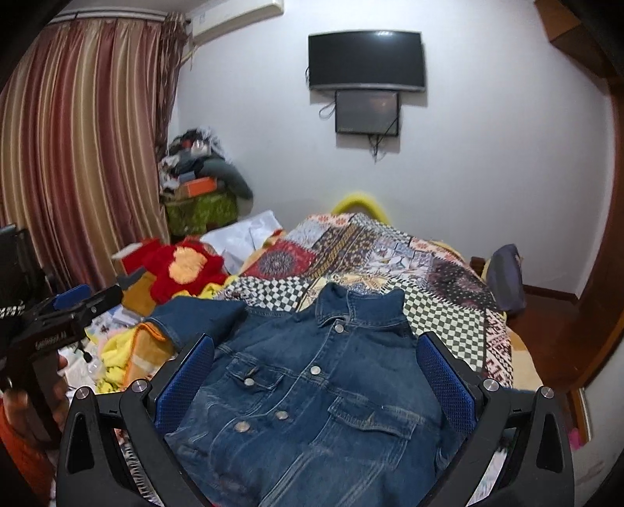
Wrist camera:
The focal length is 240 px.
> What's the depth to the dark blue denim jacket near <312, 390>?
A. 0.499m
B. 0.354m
B
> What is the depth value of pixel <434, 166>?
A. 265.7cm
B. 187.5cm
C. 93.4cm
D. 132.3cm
D
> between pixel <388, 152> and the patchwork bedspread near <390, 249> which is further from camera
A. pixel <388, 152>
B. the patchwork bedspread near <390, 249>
A
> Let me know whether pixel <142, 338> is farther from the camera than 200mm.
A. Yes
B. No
A
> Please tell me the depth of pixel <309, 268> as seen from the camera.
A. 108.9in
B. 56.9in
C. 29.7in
C
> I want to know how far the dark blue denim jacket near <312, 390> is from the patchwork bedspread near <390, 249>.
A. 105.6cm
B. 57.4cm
B
